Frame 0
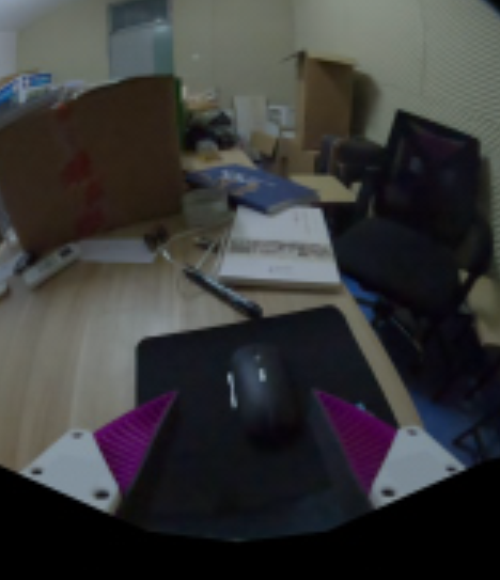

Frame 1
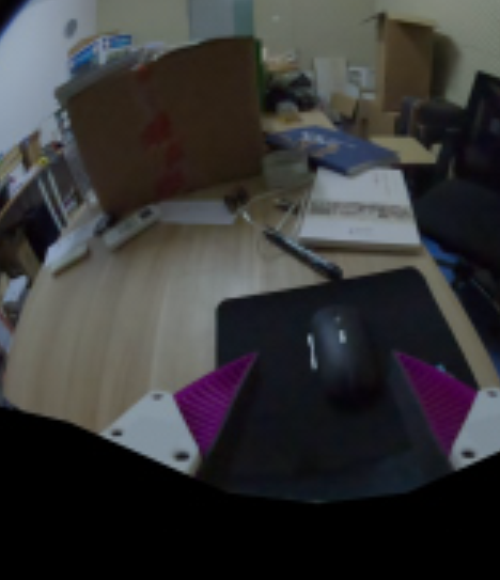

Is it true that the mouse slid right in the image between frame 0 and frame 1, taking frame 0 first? yes
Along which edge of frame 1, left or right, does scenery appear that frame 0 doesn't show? left
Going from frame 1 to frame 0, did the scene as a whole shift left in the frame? yes
